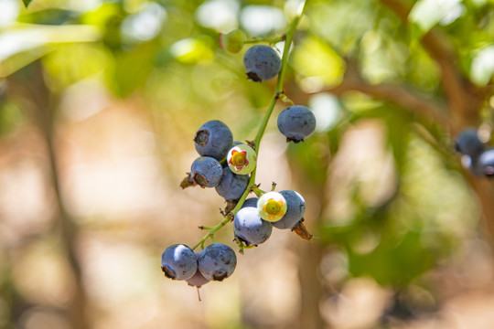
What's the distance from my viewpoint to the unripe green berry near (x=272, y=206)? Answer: 23.9 cm
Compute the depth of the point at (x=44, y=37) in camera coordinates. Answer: 38.3 cm
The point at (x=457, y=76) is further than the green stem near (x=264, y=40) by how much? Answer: 8.2 cm
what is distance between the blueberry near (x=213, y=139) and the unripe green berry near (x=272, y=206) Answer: 3.8 cm
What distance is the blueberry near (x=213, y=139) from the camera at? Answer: 25.9 cm
